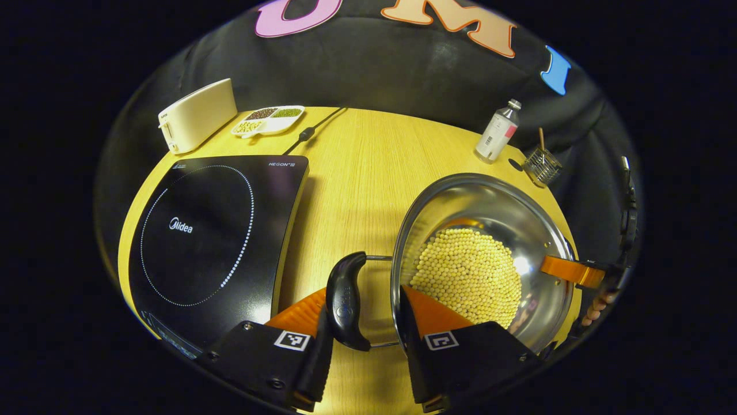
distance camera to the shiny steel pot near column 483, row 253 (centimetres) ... 20
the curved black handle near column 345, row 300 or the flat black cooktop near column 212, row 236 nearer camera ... curved black handle
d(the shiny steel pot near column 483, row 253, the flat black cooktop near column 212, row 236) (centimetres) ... 32
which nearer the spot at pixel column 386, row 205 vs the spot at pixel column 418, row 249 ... spot at pixel column 418, row 249
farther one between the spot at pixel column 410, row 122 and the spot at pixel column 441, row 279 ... spot at pixel column 410, row 122
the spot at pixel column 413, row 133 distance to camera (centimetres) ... 37
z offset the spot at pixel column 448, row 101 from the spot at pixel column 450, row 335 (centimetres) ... 31
